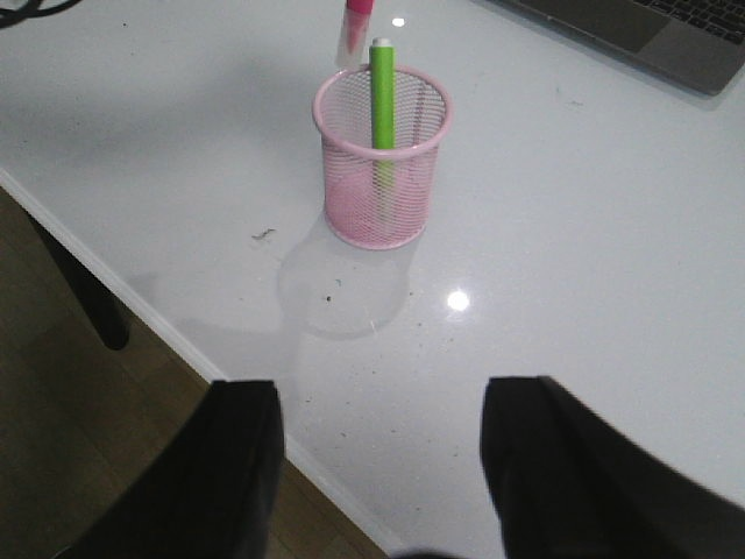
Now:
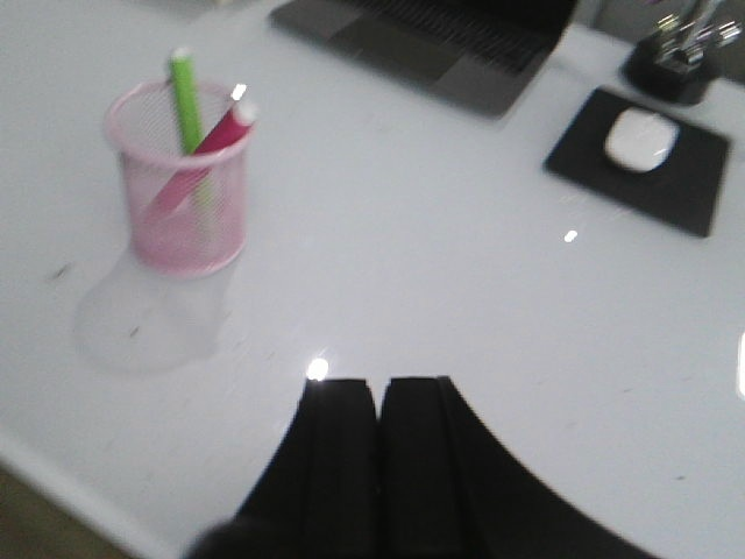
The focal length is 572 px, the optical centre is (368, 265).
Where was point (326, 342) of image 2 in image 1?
[502, 334]
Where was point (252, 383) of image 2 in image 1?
[429, 364]
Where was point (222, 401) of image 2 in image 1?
[403, 377]
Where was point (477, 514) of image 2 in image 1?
on the gripper
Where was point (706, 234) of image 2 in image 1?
out of view
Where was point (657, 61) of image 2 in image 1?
out of view
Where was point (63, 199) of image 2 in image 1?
[267, 161]
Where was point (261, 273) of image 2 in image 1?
[442, 253]
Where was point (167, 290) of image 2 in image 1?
[355, 261]
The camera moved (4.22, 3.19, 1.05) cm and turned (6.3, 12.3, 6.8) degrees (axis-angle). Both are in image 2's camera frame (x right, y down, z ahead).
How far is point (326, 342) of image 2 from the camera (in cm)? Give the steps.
In image 1: (502, 334)
Lens distortion: small
Without the rotation = (502, 334) rotated by (-6.3, -12.3, -6.8) degrees = (389, 387)
Shift in x = 389 - 326 = 63 px
Pixels from centre = 389 - 368 = 21 px
Depth = (focal length * move right - pixels from centre * move ahead) / shift = (572 * 4.22 - 21 * 1.05) / 63 = (2413.84 - 22.05) / 63 = 2391.79 / 63 = 38.0 cm
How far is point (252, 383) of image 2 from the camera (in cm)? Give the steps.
In image 1: (429, 364)
Lens distortion: small
Without the rotation = (429, 364) rotated by (-6.3, -12.3, -6.8) degrees = (321, 429)
Shift in x = 321 - 252 = 69 px
Pixels from centre = 321 - 368 = -47 px
Depth = (focal length * move right - pixels from centre * move ahead) / shift = (572 * 4.22 - (-47) * 1.05) / 69 = (2413.84 - (-49.35)) / 69 = 2463.19 / 69 = 35.7 cm
